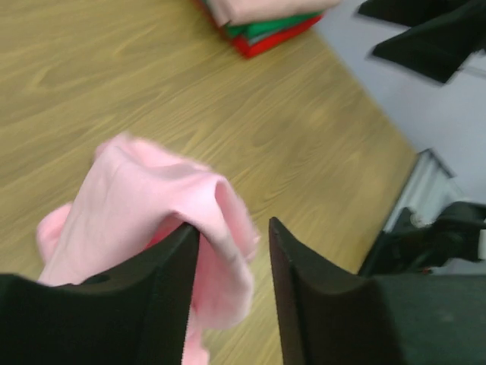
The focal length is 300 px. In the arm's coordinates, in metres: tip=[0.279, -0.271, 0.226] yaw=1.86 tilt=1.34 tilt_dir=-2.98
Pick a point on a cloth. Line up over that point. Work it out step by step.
Cloth: at (228, 11)
Spot straight below the gripper: (149, 278)
Gap right in the picture ≈ 0.053 m
Gap up in the picture ≈ 0.377 m
Picture right, in the arm's axes = (cos(yaw), sin(yaw)) = (cos(1.86), sin(1.86)) = (-0.285, 0.958)
Picture up, in the arm's axes = (-sin(yaw), cos(yaw)) = (-0.958, -0.285)
Move = gap right × picture right + gap up × picture up = 0.053 × (-0.285, 0.958) + 0.377 × (-0.958, -0.285) = (-0.376, -0.057) m
Goal = tip + move = (0.279, -0.271) + (-0.376, -0.057) = (-0.097, -0.328) m
Distance to move = √((-0.376)² + (-0.057)²) = 0.380 m
Lined up before moving (within 0.02 m)? 0.380 ≥ 0.02, so no
